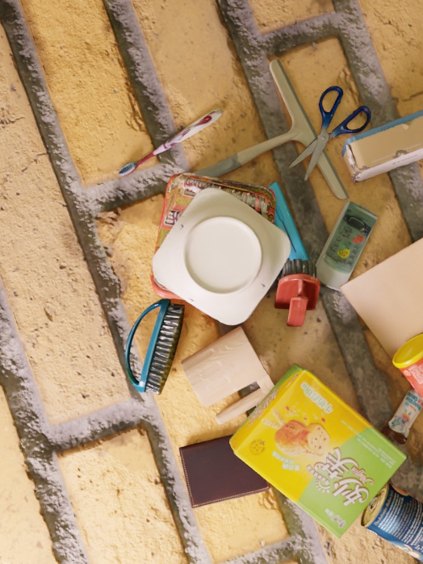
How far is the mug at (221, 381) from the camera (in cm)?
109.6
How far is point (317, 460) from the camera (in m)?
1.045
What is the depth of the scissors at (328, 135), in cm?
114.5
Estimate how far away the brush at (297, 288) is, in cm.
107.1
